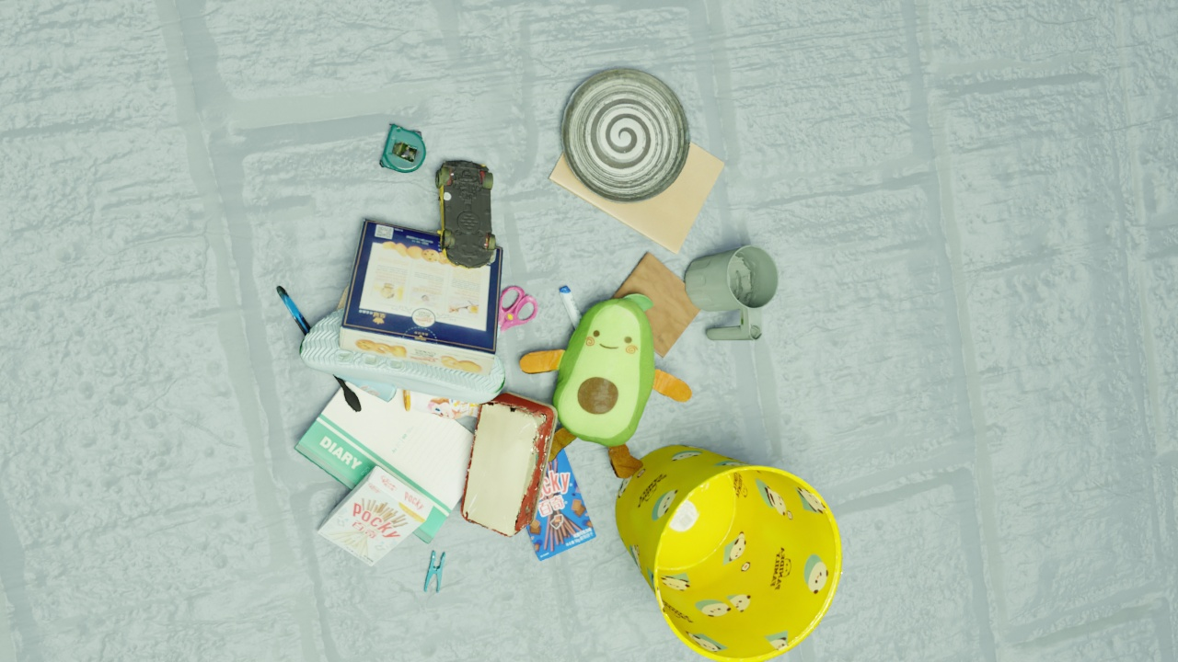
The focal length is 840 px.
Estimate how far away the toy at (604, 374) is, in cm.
110.0
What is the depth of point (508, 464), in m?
1.027
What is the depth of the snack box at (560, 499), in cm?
114.1
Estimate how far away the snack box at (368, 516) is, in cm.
104.2
